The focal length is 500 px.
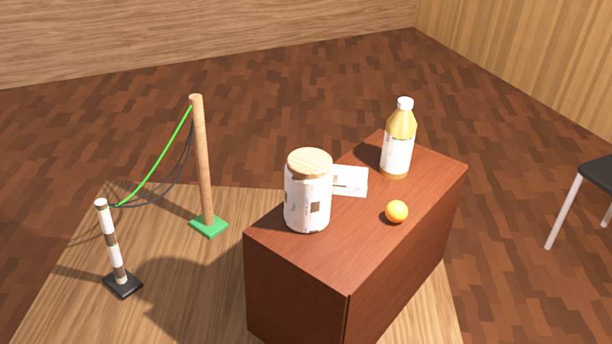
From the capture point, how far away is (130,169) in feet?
8.740

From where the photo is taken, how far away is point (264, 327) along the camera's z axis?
105.6cm

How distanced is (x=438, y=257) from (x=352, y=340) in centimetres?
41.9

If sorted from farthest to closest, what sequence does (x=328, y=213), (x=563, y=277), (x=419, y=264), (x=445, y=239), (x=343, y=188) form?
(x=563, y=277) → (x=445, y=239) → (x=419, y=264) → (x=343, y=188) → (x=328, y=213)

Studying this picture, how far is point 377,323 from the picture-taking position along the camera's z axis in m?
1.038

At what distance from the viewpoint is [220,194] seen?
1.488 metres

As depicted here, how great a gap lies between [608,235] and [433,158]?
5.662ft

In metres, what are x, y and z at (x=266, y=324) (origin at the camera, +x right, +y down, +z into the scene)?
(-0.082, 0.318, 1.043)

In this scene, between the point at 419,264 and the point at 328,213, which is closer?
the point at 328,213

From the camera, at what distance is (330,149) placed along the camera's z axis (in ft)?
9.494

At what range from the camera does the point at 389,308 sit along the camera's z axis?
1.070m

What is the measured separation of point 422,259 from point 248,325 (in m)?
0.414

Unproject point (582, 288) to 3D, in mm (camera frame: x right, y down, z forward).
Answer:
(1174, 494, 2125)

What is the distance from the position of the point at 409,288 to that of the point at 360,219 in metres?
0.275

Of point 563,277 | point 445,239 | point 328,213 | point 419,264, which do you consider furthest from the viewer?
point 563,277

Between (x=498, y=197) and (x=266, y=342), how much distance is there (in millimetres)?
1877

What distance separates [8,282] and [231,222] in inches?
48.18

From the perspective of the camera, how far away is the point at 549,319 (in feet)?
6.531

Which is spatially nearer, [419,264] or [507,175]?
[419,264]

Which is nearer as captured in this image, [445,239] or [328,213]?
[328,213]

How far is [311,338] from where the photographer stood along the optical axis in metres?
0.953

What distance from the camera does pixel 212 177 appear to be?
8.645 feet

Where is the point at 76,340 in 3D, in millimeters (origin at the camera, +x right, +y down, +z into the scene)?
(-492, 362, 1077)
